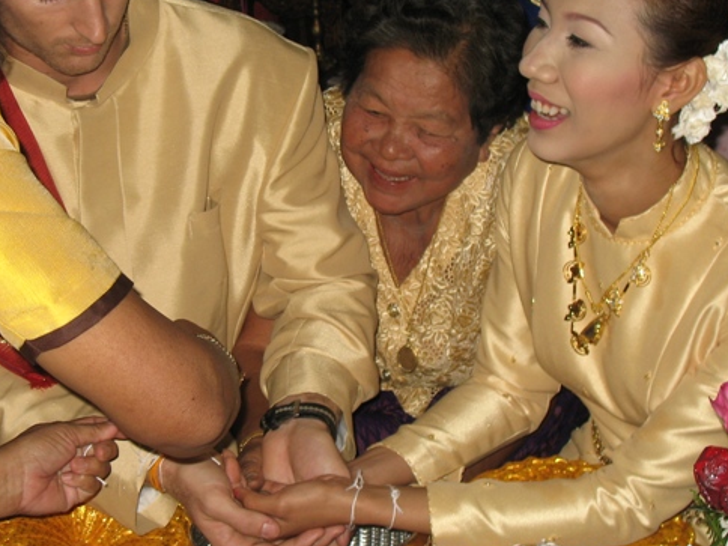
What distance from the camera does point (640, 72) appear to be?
215cm

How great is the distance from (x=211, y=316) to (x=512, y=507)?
801 millimetres

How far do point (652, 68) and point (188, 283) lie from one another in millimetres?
1035

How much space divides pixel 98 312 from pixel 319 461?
0.83 m

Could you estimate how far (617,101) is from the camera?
2.16 m

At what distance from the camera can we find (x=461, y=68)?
2.58 meters

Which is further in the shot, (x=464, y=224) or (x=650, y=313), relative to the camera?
(x=464, y=224)

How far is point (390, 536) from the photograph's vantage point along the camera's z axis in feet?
7.58

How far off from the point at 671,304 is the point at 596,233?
20 centimetres

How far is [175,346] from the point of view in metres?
1.69

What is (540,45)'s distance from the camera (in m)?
2.19

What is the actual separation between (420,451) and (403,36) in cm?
87

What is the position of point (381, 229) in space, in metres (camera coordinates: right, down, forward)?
(0.04, -0.10, 2.81)

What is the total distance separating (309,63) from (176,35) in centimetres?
29

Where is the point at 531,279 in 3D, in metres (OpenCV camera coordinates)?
(0.34, 0.01, 2.49)

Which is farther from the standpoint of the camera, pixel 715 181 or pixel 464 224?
pixel 464 224

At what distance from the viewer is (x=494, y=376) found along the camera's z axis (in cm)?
255

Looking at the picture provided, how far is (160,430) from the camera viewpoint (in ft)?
5.62

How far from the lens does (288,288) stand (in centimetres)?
264

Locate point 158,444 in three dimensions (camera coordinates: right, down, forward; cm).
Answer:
(-30, 25, 176)
